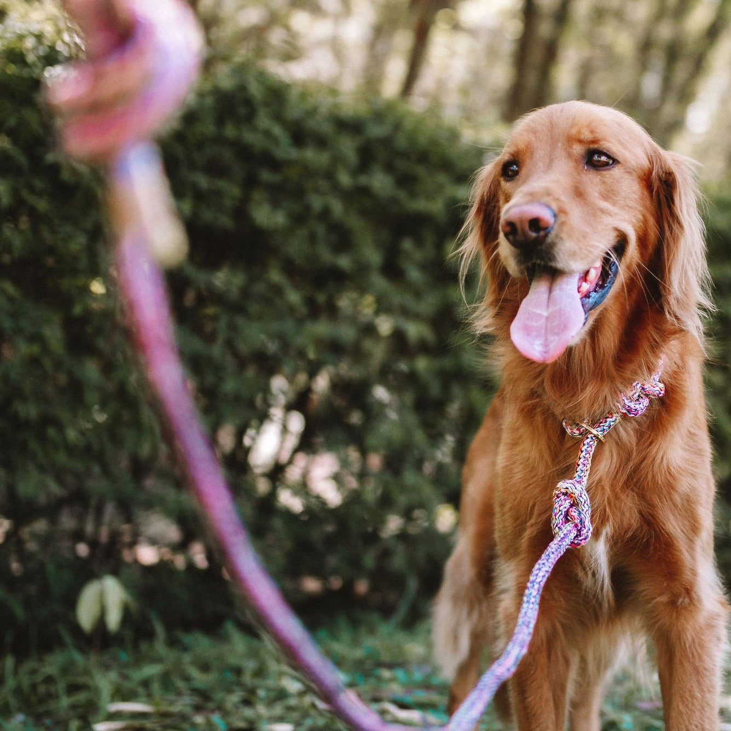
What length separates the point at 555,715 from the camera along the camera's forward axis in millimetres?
2244

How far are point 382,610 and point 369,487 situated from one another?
98 cm

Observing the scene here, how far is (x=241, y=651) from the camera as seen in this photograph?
3.85 m

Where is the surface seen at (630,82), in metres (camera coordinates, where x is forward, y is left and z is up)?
(13.34, -4.89, 5.23)

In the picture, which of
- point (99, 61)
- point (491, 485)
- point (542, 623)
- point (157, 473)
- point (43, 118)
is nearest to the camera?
point (99, 61)

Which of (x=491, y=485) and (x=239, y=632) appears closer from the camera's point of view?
(x=491, y=485)

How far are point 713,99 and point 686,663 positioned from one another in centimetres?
1741

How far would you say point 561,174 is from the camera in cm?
222

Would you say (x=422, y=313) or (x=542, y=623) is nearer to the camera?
(x=542, y=623)

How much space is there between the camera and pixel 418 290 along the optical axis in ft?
15.1

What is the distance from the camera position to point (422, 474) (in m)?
4.62

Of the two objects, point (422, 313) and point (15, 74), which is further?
point (422, 313)

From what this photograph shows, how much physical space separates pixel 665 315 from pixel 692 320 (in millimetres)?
85

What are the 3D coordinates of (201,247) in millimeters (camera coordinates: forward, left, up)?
(4141, 940, 676)

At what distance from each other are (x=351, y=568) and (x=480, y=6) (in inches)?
402

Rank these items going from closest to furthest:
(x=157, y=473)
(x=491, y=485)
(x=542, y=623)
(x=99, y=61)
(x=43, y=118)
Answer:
(x=99, y=61)
(x=542, y=623)
(x=491, y=485)
(x=43, y=118)
(x=157, y=473)

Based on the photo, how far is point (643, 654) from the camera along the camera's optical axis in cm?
247

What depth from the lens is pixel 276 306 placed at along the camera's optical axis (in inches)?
166

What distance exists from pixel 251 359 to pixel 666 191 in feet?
8.33

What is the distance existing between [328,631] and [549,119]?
335 centimetres

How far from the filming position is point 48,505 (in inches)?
151

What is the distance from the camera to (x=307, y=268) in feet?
14.0

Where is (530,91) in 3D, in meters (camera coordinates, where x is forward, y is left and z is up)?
(10.00, -2.28, 3.80)
